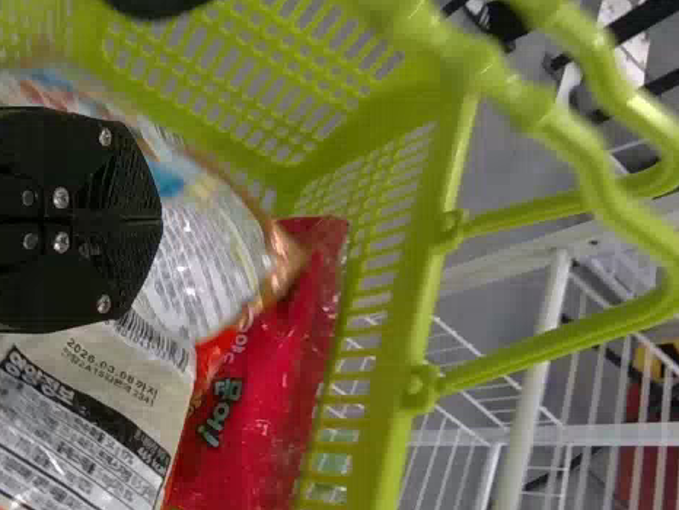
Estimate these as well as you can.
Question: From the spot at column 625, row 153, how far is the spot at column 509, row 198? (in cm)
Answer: About 83.5 cm.

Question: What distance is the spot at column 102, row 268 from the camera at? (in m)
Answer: About 0.144 m.

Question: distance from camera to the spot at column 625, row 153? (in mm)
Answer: About 2413 mm.

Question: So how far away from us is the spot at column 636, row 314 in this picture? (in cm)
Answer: About 17.0 cm.

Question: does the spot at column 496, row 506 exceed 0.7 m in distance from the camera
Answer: No.

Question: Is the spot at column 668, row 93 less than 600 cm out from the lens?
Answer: Yes.

